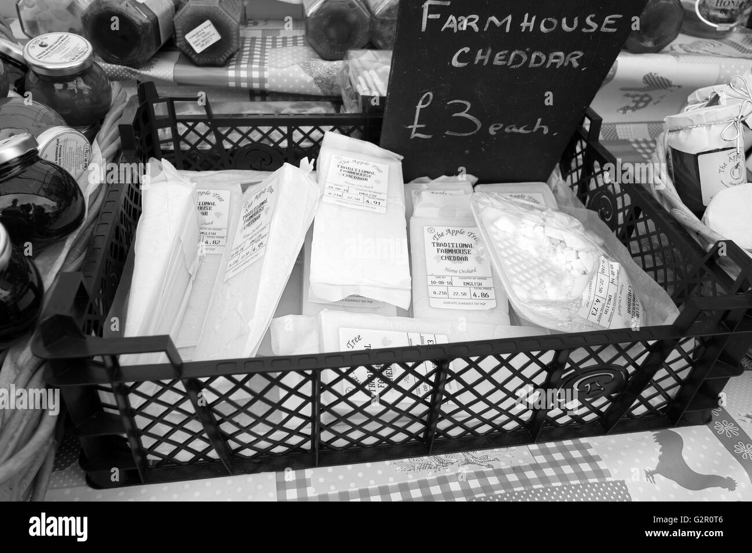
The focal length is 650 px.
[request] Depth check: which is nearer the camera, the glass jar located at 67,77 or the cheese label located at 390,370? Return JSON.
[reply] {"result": "cheese label"}
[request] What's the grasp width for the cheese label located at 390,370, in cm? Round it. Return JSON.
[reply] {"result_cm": 5}
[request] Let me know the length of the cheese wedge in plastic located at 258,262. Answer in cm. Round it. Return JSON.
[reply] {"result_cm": 16}
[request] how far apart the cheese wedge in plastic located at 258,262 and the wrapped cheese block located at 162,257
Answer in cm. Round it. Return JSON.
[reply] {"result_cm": 7}
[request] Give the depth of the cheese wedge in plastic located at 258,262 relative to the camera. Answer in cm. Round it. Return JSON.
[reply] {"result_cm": 49}
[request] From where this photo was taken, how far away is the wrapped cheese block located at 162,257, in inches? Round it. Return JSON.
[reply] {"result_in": 19}
